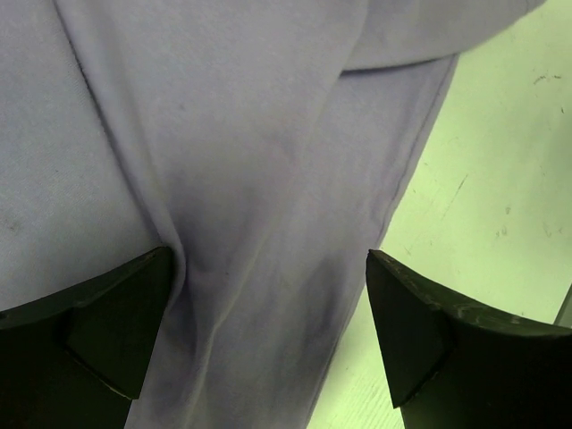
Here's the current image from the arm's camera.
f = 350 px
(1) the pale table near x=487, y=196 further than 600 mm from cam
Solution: No.
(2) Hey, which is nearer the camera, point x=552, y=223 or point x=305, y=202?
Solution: point x=305, y=202
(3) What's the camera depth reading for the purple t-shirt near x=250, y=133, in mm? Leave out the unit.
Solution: 160
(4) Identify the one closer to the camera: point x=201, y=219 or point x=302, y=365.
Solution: point x=201, y=219
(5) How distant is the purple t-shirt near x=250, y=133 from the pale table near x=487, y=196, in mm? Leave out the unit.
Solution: 172
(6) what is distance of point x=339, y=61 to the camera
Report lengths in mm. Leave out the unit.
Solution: 178
